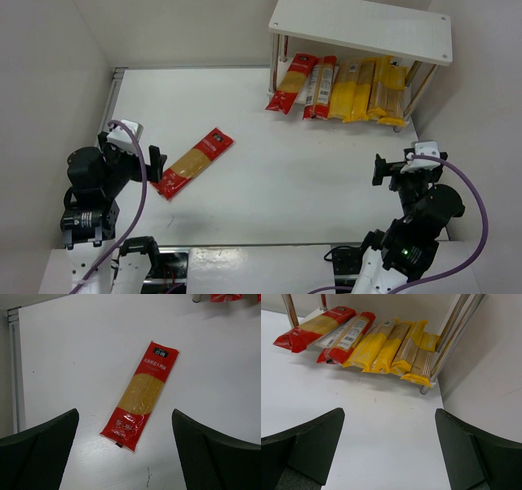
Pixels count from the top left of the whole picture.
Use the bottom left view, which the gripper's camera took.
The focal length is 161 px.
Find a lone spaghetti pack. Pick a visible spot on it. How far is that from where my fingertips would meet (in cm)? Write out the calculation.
Where the fingertips would meet: pixel (123, 411), depth: about 14.9 cm
Lone spaghetti pack: pixel (140, 394), depth: about 38.9 cm
Ahead = object depth - fingertip depth = 38.9 - 14.9 = 24.0 cm
Right of the fingertips: about 3.0 cm
Down from the fingertips: about -1.5 cm
Total distance = sqrt(ahead^2 + right^2 + down^2) = sqrt(24.0^2 + 3.0^2 + (-1.5)^2) = 24.2 cm
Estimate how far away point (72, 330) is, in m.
0.497
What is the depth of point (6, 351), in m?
0.479
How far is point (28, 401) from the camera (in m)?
0.423
